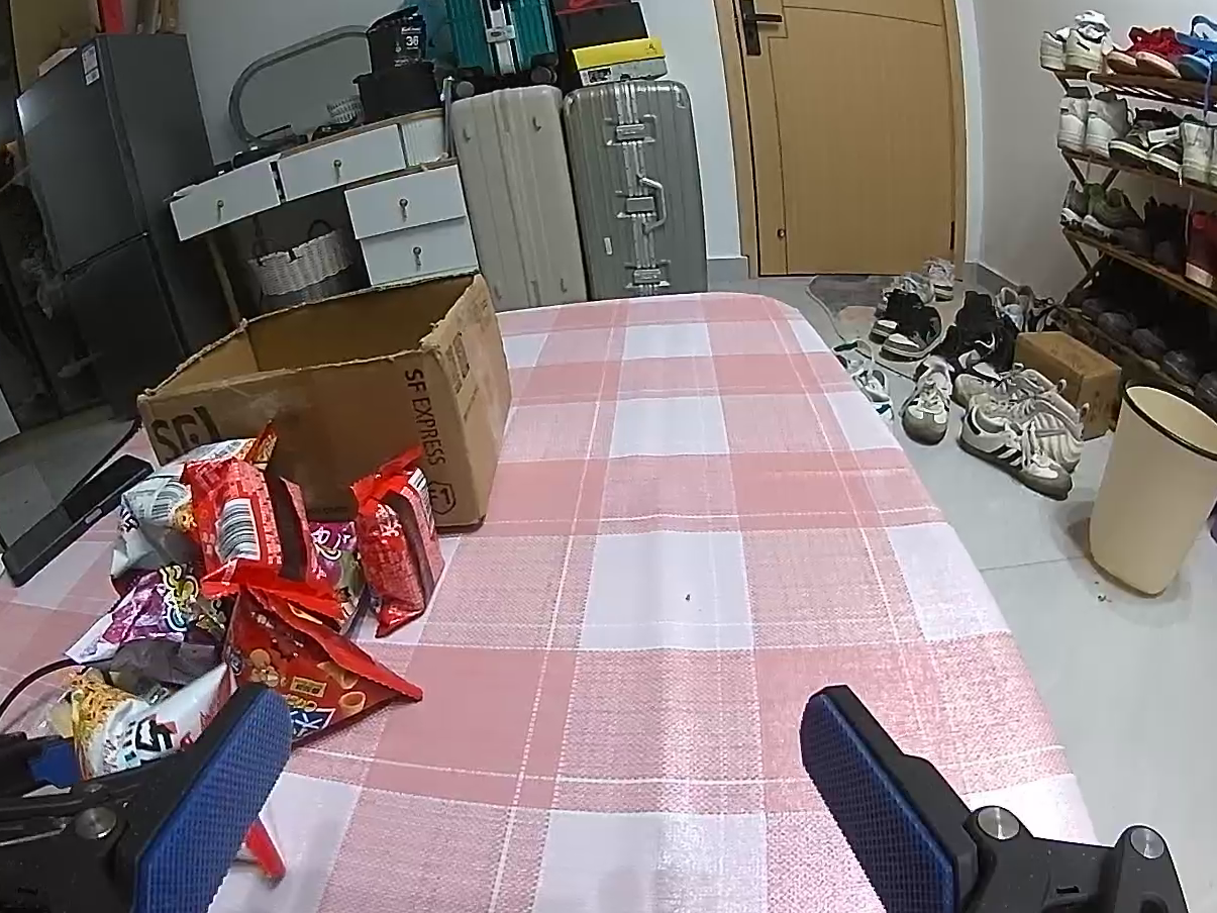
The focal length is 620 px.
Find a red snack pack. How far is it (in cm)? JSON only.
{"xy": [401, 553], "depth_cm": 26.9}
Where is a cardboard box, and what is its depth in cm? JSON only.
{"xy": [362, 376], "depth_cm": 28.2}
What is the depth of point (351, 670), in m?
0.225
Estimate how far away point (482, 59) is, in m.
1.354
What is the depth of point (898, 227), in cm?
186.9
